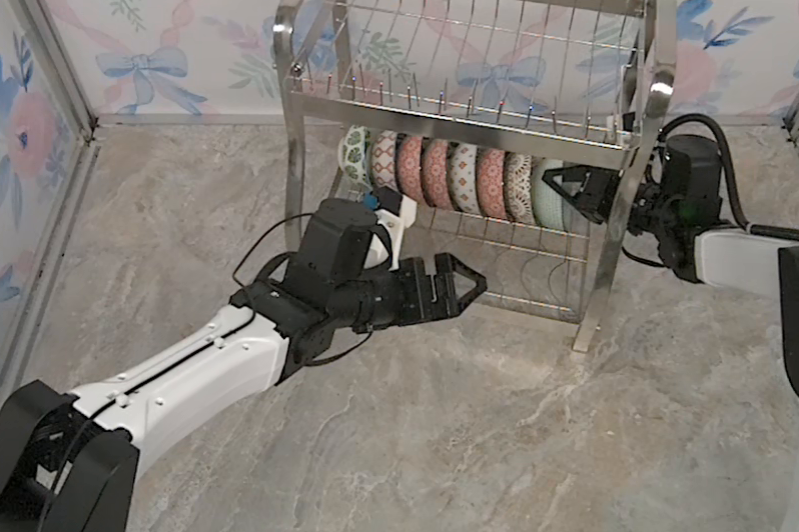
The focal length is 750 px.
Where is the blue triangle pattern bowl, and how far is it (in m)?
(383, 144), 1.027 m
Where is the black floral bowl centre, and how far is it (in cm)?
(410, 151), 102.3 cm
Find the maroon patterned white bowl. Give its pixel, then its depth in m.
(519, 165), 1.006 m
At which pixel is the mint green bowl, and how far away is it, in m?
(552, 209), 0.991 m
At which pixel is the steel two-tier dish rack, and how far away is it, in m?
(510, 110), 1.270 m
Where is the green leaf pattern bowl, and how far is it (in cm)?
(353, 182), 104.2 cm
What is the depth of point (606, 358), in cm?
97.0
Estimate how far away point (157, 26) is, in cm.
113.2
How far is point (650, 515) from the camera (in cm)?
84.3
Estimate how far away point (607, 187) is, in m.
0.908
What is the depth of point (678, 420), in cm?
91.5
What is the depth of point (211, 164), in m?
1.175
